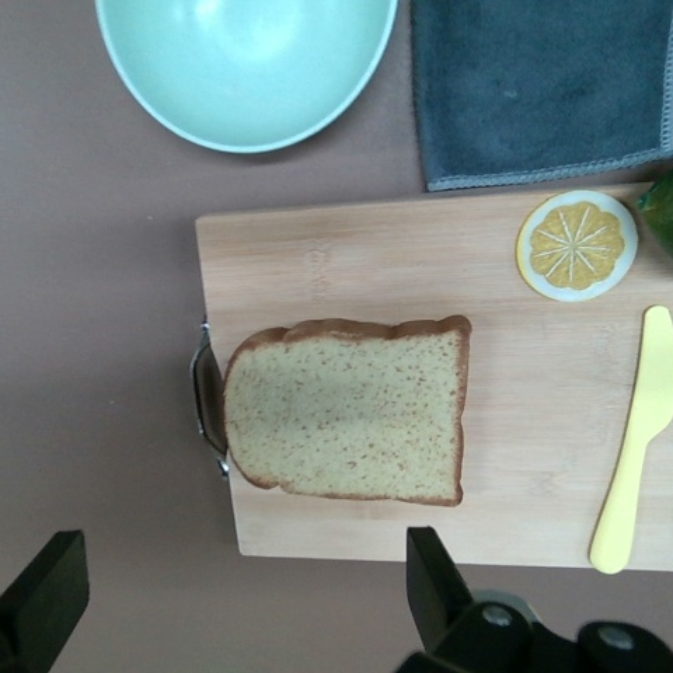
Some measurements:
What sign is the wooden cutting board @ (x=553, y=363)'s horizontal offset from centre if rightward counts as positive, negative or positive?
Positive
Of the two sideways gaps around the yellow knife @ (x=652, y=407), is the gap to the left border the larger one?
Yes
